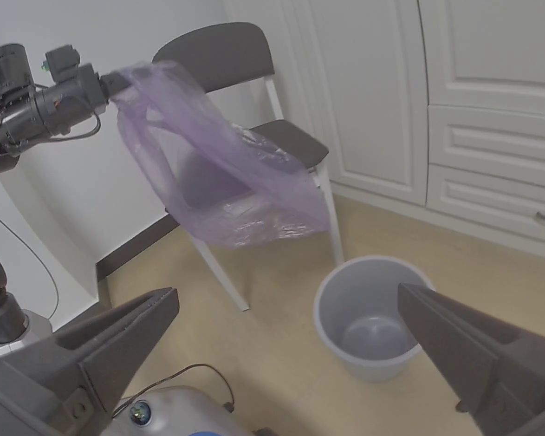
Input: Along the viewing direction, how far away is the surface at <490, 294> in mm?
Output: 518
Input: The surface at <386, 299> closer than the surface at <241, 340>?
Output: Yes
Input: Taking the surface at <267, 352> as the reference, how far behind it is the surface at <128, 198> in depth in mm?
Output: 399
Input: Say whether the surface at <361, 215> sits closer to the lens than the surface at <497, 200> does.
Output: No
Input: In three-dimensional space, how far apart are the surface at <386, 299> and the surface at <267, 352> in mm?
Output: 351
